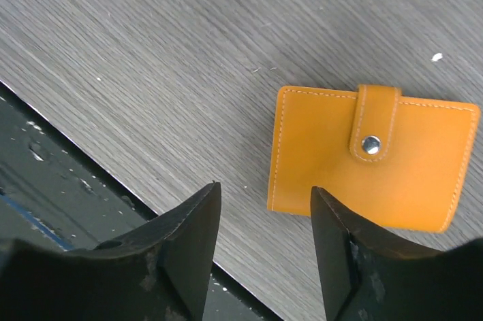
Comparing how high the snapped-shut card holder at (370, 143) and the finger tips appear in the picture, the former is higher.
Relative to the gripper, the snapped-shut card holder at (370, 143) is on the right.
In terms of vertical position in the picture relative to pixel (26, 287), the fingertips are further up.
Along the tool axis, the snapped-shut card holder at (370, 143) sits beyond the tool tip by 2 centimetres.
